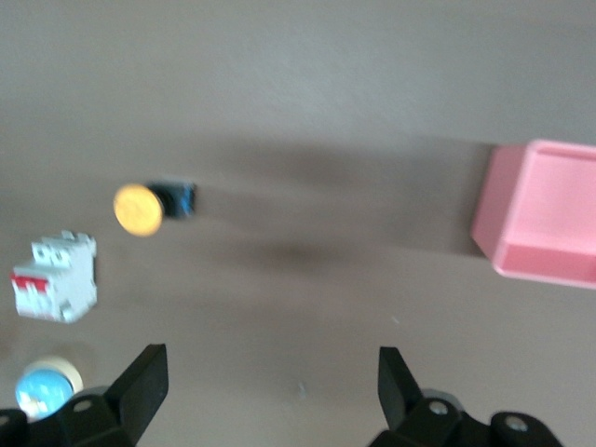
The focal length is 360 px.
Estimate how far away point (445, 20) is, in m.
0.309
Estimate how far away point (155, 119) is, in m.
0.341
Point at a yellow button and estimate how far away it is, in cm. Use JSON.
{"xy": [137, 205], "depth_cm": 28.3}
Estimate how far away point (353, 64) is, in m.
0.321
